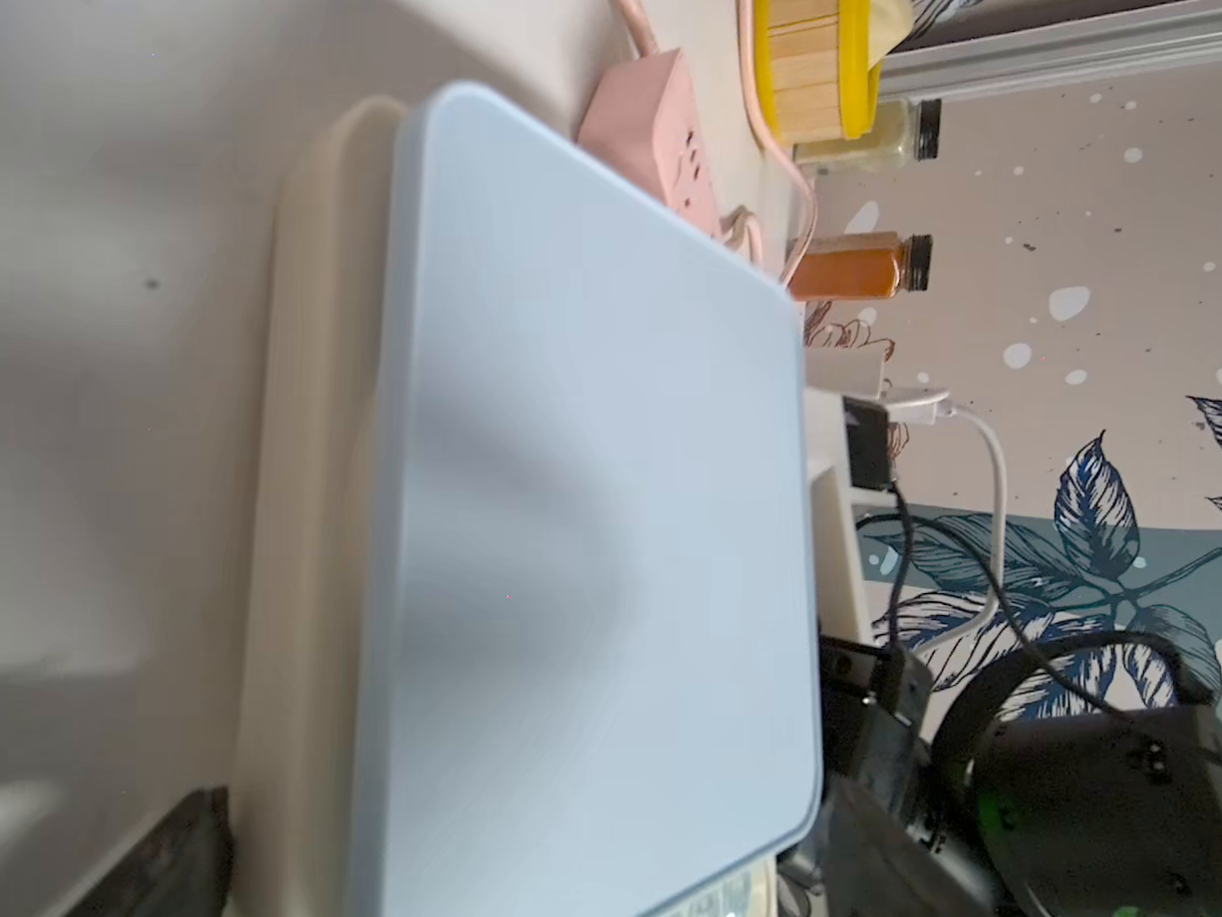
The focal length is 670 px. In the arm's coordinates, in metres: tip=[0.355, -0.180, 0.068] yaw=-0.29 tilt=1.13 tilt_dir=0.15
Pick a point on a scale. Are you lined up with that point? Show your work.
Scale: pixel (336, 712)
Where the gripper would land if lowered straight down: (508, 816)
Error right in the image ≈ -0.014 m
Error up in the image ≈ 0.017 m
Image right, in the arm's axes = (cos(yaw), sin(yaw)) = (cos(-0.29), sin(-0.29)) = (0.958, -0.286)
Image up, in the arm's axes = (-sin(yaw), cos(yaw)) = (0.286, 0.958)
Move = error right × image right + error up × image up = -0.014 × (0.958, -0.286) + 0.017 × (0.286, 0.958) = (-0.009, 0.020) m
Goal = tip + move = (0.355, -0.180) + (-0.009, 0.020) = (0.346, -0.160) m
Distance to move = √((-0.009)² + 0.020²) = 0.022 m
Lined up (within 0.02 m)? 0.022 ≥ 0.02, so no
